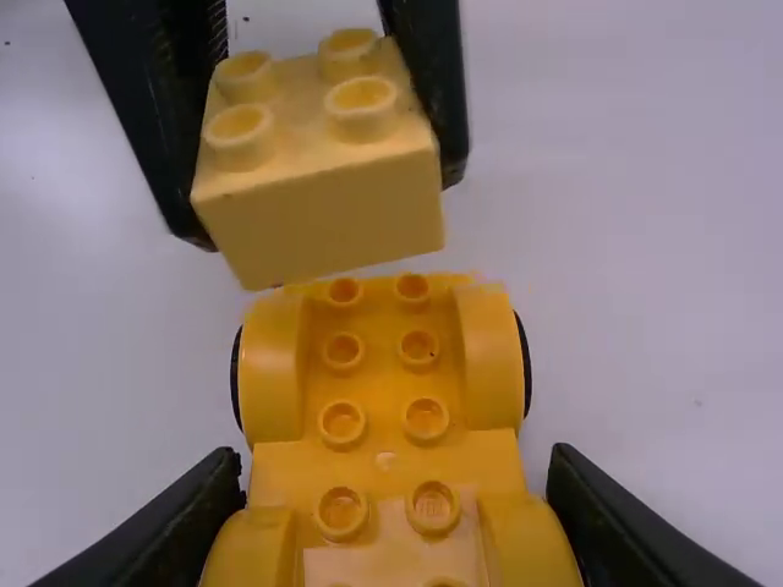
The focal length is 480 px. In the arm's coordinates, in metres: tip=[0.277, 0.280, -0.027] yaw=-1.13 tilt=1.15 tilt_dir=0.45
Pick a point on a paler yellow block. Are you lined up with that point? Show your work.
Paler yellow block: at (316, 182)
Going straight down, the gripper lands at: (396, 475)
Gap right in the image ≈ -0.010 m
Gap up in the image ≈ 0.019 m
Image right, in the arm's axes = (cos(yaw), sin(yaw)) = (cos(-1.13), sin(-1.13)) = (0.427, -0.904)
Image up, in the arm's axes = (-sin(yaw), cos(yaw)) = (0.904, 0.427)
Move = gap right · image right + gap up · image up = -0.010 · (0.427, -0.904) + 0.019 · (0.904, 0.427) = (0.013, 0.017) m
Target = tip + move = (0.277, 0.280) + (0.013, 0.017) = (0.290, 0.297) m
Distance to move = √(0.013² + 0.017²) = 0.021 m
Lined up (within 0.02 m)? 0.021 ≥ 0.02, so no
